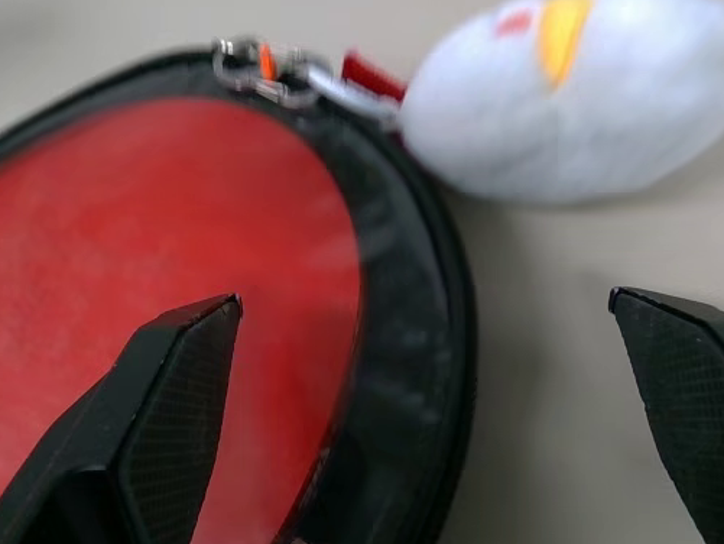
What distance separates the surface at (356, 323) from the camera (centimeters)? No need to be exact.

Roughly 11 centimeters.

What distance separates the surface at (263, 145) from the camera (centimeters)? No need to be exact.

Roughly 14 centimeters.

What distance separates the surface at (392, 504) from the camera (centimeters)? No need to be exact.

Roughly 9 centimeters.

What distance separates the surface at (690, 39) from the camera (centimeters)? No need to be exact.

Roughly 11 centimeters.

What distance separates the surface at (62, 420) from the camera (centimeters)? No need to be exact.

Roughly 6 centimeters.

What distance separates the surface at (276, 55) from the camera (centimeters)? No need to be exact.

Roughly 17 centimeters.

